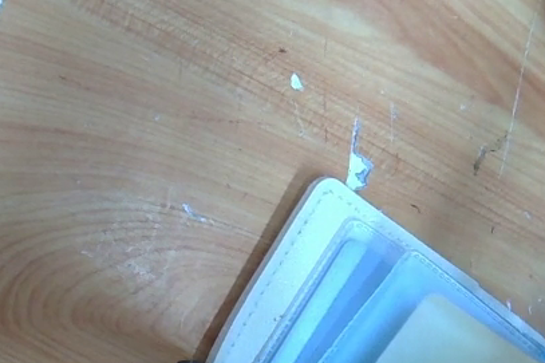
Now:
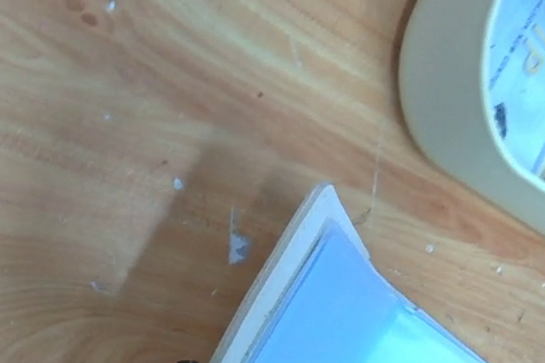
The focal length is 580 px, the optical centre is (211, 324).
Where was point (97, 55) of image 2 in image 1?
out of view
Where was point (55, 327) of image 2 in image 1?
[136, 261]
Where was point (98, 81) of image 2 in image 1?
out of view
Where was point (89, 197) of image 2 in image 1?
[187, 90]
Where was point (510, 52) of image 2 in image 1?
out of view
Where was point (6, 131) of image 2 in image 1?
out of view
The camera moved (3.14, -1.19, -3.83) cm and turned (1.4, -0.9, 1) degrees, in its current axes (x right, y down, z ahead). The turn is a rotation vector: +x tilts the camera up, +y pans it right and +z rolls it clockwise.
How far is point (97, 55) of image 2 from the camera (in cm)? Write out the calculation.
Match in image 1: out of view, so can't triangulate
Depth by eye ≈ 15.8 cm
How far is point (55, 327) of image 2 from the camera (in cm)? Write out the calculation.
Match in image 1: (136, 261)
Lens distortion: small
Corrected for the turn = (136, 261) rotated by (-1.4, 0.9, -1) degrees = (144, 277)
Shift in x = 144 - 55 = 89 px
Pixels from centre = 144 - 211 = -67 px
Depth = (focal length × move right - pixels from centre × move ahead) / shift = (580 × 3.14 - (-67) × (-3.83)) / 89 = (1821.2 - 256.61) / 89 = 1564.59 / 89 = 17.6 cm
